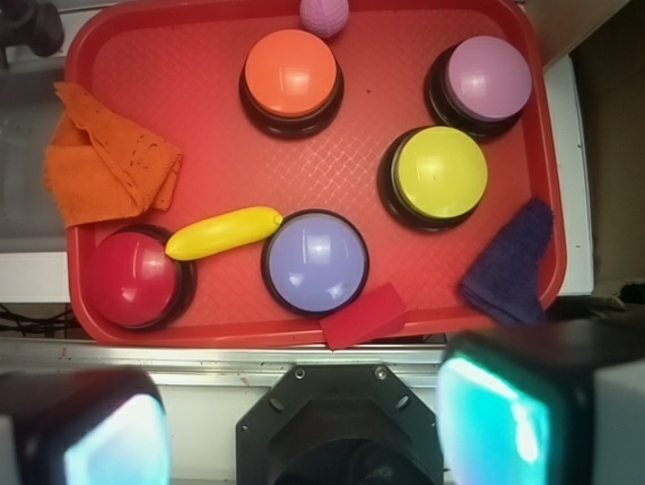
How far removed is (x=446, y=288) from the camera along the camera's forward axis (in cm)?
31.3

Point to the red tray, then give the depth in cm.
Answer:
[191, 81], 31.8 cm

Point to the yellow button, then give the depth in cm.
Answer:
(438,172), 28.9 cm

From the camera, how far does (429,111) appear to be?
0.327 metres

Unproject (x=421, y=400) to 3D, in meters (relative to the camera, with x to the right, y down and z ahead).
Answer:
(0.075, 0.119, 0.277)

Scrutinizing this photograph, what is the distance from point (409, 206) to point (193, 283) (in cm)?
18.3

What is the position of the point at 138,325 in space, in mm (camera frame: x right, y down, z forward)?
(-142, 63, 276)

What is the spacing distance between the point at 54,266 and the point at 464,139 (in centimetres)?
35.8

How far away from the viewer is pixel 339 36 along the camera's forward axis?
32.9 cm

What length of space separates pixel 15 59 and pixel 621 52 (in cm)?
54.2

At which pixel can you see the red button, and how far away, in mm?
[131,276], 269 mm

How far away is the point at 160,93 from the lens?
0.316 metres

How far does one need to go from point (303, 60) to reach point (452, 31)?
0.151 m

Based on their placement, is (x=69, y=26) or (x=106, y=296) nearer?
(x=106, y=296)

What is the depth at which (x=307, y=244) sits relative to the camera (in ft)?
0.919

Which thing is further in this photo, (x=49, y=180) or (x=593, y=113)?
(x=593, y=113)

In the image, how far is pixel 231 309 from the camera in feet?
0.990

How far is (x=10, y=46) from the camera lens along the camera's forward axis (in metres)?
0.305

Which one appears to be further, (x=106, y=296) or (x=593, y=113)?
(x=593, y=113)

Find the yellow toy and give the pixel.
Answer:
(225, 234)

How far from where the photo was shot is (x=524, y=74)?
298mm
